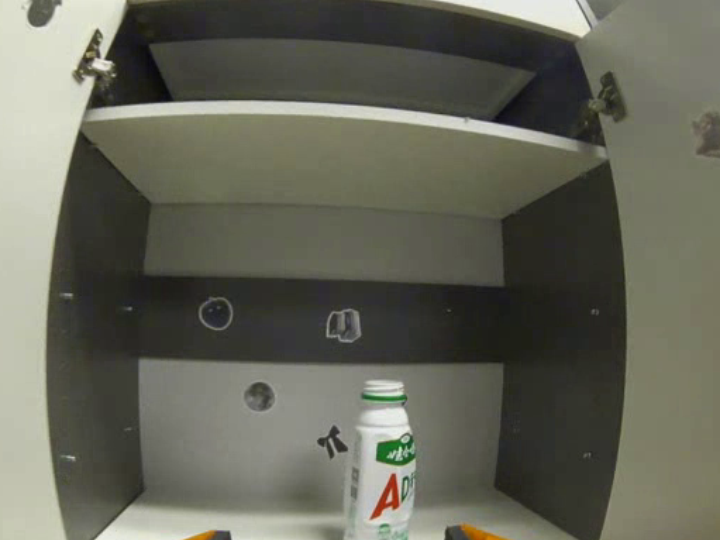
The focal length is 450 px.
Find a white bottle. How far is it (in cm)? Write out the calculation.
Location: (381, 468)
Edges: (346, 473), (414, 476)
Apparent span = √((414 - 346)² + (476 - 473)²) = 68 px
Real span ≈ 6.2 cm
Distance = focal length · real span / apparent span = 450 · 6.2 / 68 = 41.0 cm
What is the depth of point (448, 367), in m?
0.632
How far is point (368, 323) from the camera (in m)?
0.620
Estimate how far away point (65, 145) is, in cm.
28.5
